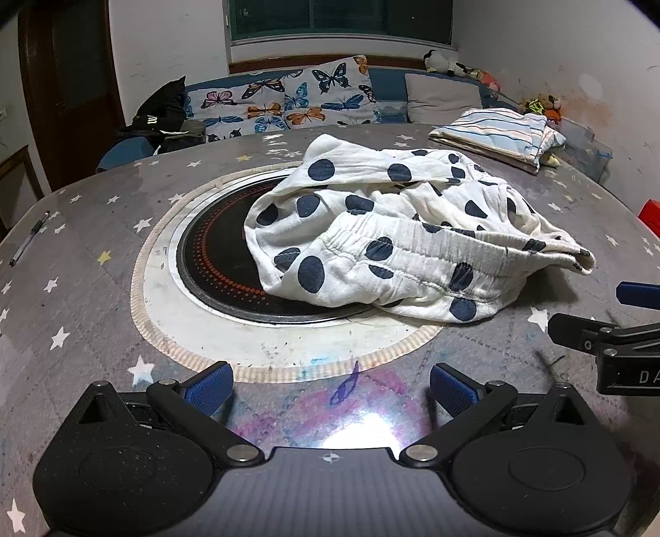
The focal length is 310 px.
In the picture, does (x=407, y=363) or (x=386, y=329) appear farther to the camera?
(x=386, y=329)

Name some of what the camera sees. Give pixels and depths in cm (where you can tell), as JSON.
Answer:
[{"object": "round black inset plate", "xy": [215, 264], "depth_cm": 25.1}, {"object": "pen", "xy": [29, 237]}, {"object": "grey star-patterned table", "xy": [83, 264], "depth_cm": 25.4}]

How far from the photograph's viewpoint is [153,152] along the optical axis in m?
1.238

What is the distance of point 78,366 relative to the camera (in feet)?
0.548

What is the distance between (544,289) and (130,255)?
0.388 metres

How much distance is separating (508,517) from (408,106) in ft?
7.406

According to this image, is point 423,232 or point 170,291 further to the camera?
point 170,291

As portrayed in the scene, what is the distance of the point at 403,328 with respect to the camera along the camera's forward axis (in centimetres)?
19.6

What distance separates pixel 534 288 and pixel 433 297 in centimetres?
10.6

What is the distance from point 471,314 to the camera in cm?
18.9

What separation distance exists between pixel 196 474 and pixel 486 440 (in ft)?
0.209

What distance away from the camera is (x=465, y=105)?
69.91 inches

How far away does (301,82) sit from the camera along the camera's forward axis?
61.87 inches

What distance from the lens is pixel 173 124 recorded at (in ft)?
4.226

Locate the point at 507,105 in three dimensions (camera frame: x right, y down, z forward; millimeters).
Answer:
(1292, -1352, 1684)

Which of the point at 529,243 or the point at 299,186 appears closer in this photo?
the point at 529,243

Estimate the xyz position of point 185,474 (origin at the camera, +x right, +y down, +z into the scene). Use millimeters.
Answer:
(-29, 37, 48)

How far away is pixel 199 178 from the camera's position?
0.382m
